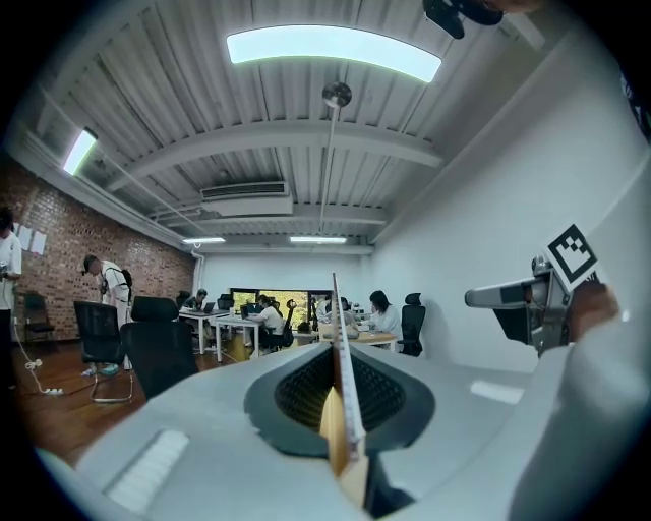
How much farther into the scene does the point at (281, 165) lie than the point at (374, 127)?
Approximately 0.57 metres
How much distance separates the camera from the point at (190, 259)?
Approximately 3.79 metres
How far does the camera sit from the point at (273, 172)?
Approximately 1.99 metres
